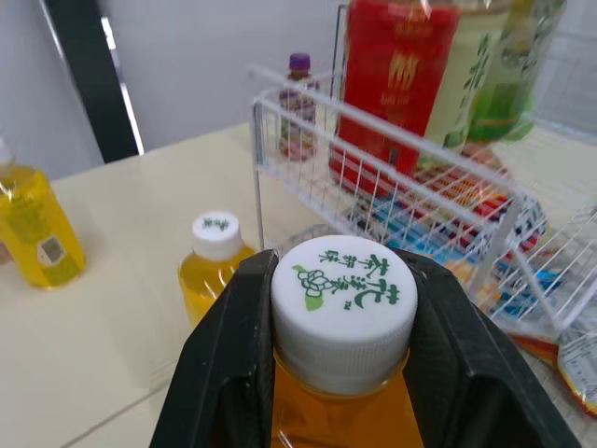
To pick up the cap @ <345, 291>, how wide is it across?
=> 2.8cm.
